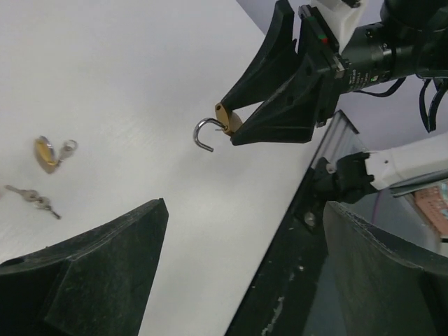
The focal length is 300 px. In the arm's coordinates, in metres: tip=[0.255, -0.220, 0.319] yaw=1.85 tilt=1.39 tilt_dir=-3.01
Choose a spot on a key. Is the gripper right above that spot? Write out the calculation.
Key: pixel (29, 195)
Where the gripper would land: (97, 270)
Error right in the image ≈ -0.092 m
Error up in the image ≈ 0.076 m
Image right, in the arm's axes = (cos(yaw), sin(yaw)) = (cos(1.85), sin(1.85)) = (-0.276, 0.961)
Image up, in the arm's axes = (-sin(yaw), cos(yaw)) = (-0.961, -0.276)
Move = error right × image right + error up × image up = -0.092 × (-0.276, 0.961) + 0.076 × (-0.961, -0.276) = (-0.048, -0.109) m
New position = tip + move = (0.255, -0.220) + (-0.048, -0.109) = (0.207, -0.329) m
Distance to move = √((-0.048)² + (-0.109)²) = 0.119 m
Lined up (within 0.02 m)? 0.119 ≥ 0.02, so no
